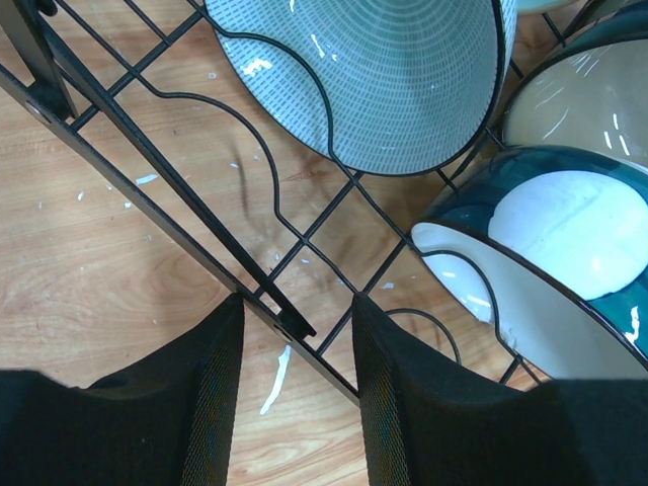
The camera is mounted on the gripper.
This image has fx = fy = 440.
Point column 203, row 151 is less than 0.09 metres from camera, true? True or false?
false
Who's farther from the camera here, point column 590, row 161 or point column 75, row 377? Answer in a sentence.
Point column 75, row 377 is more distant.
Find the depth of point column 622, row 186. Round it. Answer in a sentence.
Point column 622, row 186 sits about 0.13 metres away.
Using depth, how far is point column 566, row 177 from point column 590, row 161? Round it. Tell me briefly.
Close to 0.01 metres.
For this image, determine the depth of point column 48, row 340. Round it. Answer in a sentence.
It's roughly 0.17 metres from the lens.
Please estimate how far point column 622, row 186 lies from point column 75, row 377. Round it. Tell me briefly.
Approximately 0.20 metres.
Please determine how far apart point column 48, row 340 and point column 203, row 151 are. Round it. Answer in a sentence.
The distance is about 0.10 metres.
